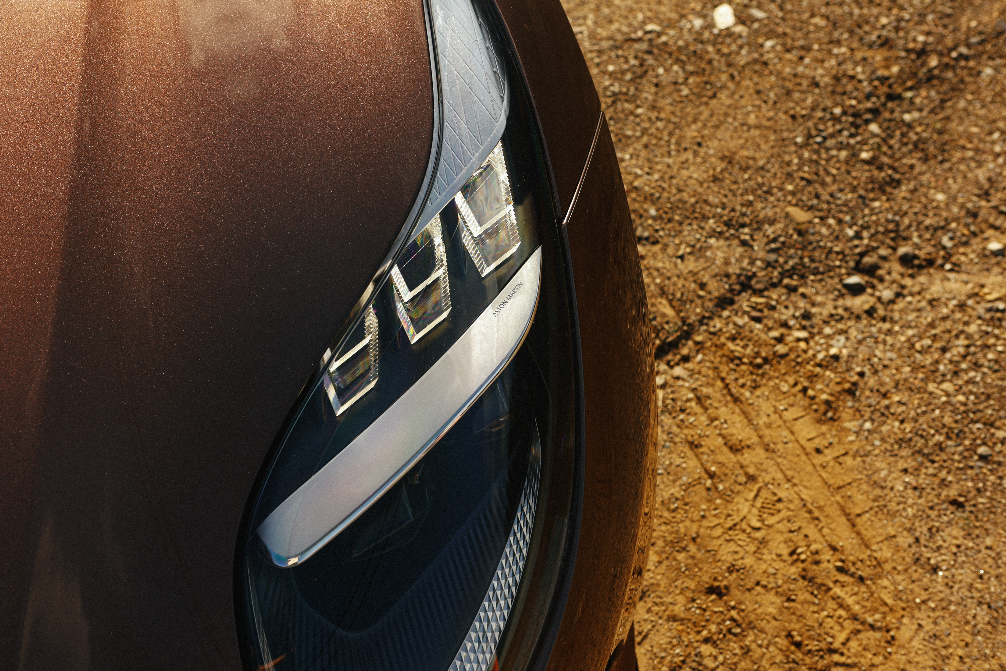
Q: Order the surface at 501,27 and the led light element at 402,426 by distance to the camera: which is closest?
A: Checking the surface at 501,27 against the led light element at 402,426, the one with less depth is the led light element at 402,426.
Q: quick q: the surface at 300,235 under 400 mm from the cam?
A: No.
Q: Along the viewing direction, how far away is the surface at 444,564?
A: From where the picture was taken, the surface at 444,564 is about 51.0 cm away.
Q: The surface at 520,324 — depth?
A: The z-distance from the camera to the surface at 520,324 is 54.4 cm.
